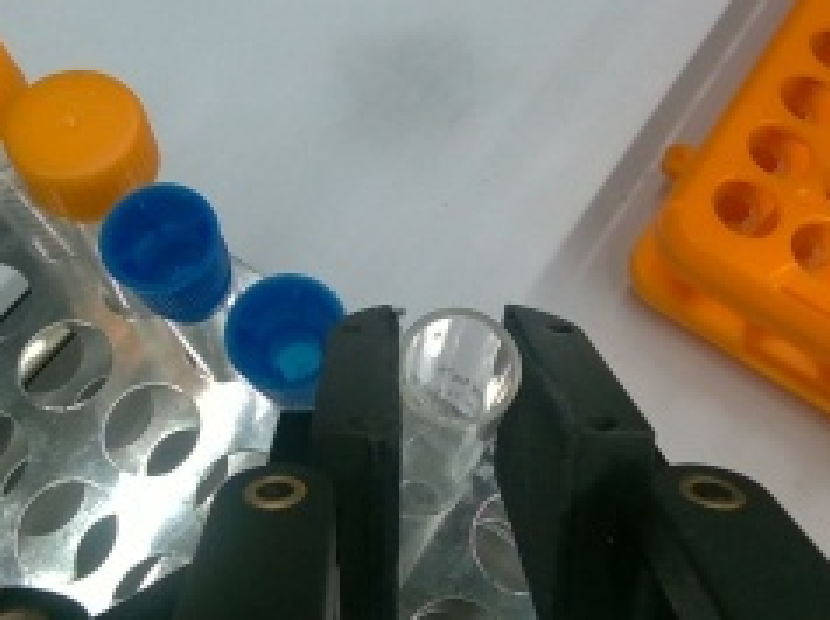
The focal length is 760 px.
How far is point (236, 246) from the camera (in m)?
0.249
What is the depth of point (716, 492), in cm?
7.3
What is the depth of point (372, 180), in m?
0.260
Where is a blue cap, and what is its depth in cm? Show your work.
Pixel: (162, 253)
Edges: (133, 290), (213, 210)
Apparent size = sqrt((213 - 133)^2 + (290 - 210)^2) = 113 px
Real size ≈ 1.5 cm
Distance from the camera = focal length * real size / apparent size = 760 * 1.5 / 113 = 10.1 cm
